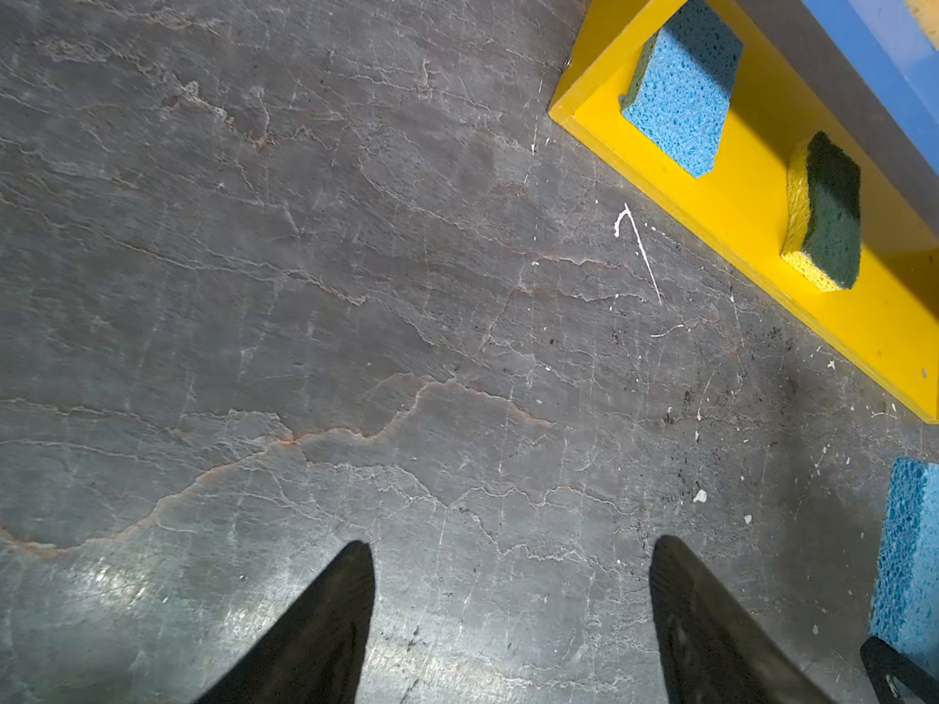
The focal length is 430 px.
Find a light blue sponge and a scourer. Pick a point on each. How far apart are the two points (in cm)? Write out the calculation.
Light blue sponge: pixel (932, 494), depth ≈ 23.2 cm
Scourer: pixel (822, 251), depth ≈ 33.8 cm
Offset across the image ≈ 14.3 cm
Depth offset = 33.8 - 23.2 = 10.6 cm
Total distance = sqrt(offset across the image^2 + depth offset^2) = sqrt(14.3^2 + 10.6^2) = 17.8 cm
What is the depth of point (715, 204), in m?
0.318
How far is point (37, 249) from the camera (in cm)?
15.9
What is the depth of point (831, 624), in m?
0.344
